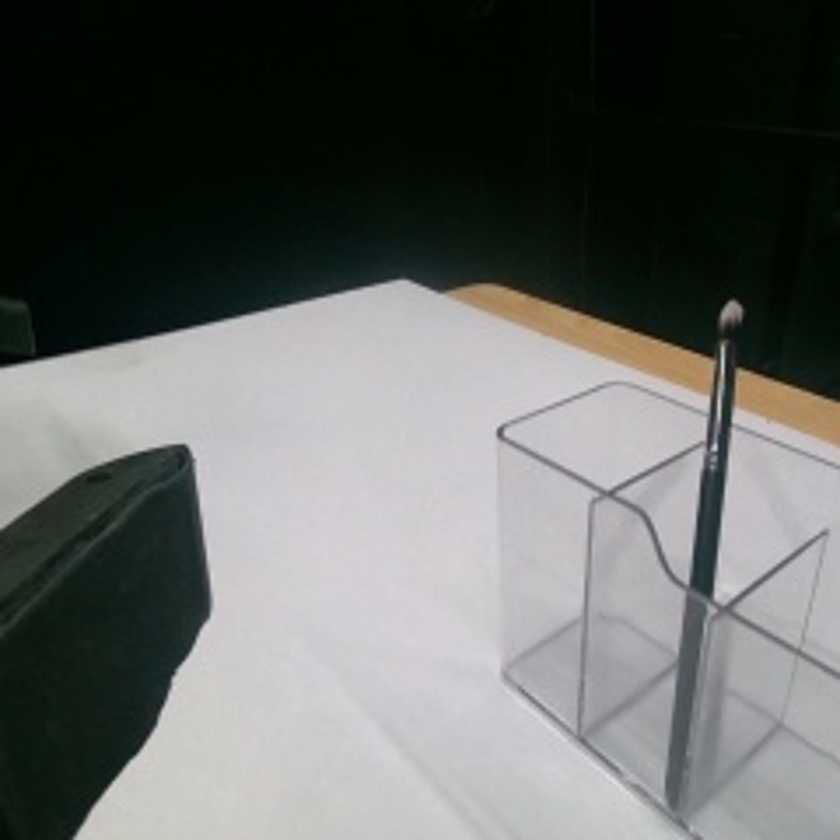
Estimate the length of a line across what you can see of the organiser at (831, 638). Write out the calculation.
True span ≈ 11.7 cm
Edge pixels: (635, 789), (770, 439)
Apparent span = √((770 − 635)² + (789 − 439)²) = 375 px
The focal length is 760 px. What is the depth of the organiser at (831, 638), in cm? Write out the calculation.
Depth = focal length × true span / apparent span = 760 × 11.7 / 375 = 23.7 cm
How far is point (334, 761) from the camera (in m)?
0.250
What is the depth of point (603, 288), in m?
1.679
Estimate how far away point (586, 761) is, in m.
0.252
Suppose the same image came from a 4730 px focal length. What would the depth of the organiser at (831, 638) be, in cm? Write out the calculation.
Depth = focal length × true span / apparent span = 4730 × 11.7 / 375 = 147.6 cm
